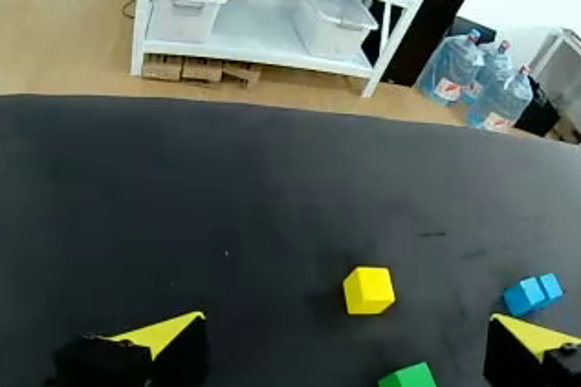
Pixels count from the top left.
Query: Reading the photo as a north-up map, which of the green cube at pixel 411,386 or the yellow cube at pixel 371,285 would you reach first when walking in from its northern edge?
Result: The yellow cube
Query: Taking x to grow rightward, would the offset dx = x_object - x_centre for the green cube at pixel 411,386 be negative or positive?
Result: Positive
